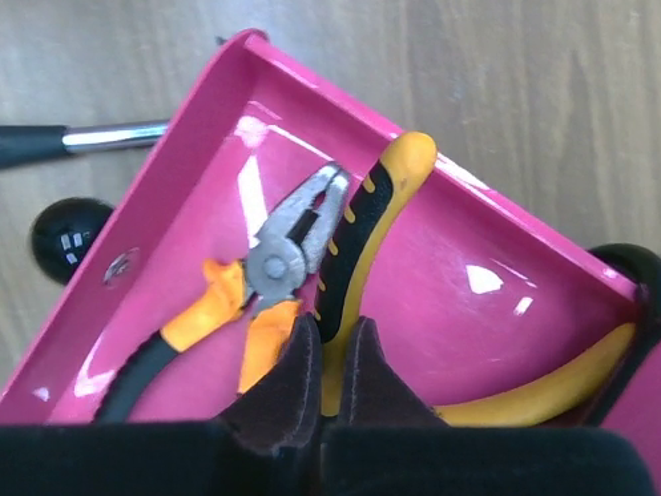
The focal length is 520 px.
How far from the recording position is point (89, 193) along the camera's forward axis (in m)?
0.229

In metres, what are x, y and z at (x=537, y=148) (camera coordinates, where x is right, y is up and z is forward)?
(0.103, 0.050, 0.254)

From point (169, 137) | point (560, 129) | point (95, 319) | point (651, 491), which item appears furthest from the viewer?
point (560, 129)

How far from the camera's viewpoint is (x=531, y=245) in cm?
16.6

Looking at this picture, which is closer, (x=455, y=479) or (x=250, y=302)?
(x=455, y=479)

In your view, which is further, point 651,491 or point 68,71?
point 68,71

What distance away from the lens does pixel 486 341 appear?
0.612ft

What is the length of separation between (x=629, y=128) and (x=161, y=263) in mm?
235

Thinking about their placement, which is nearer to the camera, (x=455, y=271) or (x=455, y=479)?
(x=455, y=479)

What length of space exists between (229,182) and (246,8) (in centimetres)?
8.8

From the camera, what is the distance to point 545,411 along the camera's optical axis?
0.501ft

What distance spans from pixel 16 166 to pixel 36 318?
0.065 meters

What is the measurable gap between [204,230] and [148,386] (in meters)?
0.060

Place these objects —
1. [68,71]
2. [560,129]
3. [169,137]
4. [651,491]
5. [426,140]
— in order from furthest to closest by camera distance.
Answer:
[560,129] > [68,71] > [169,137] > [426,140] > [651,491]

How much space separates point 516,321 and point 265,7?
167mm

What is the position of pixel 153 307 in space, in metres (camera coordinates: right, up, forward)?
(-0.064, -0.022, 0.192)

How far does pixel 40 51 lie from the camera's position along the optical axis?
0.719 feet

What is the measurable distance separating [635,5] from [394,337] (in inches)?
8.21

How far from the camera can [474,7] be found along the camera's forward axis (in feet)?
0.789

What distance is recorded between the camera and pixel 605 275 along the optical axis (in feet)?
0.502

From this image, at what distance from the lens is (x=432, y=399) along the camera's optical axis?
189 mm

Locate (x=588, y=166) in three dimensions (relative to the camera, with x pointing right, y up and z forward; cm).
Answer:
(13.2, 4.2, 26.0)

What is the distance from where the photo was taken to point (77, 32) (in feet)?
0.722
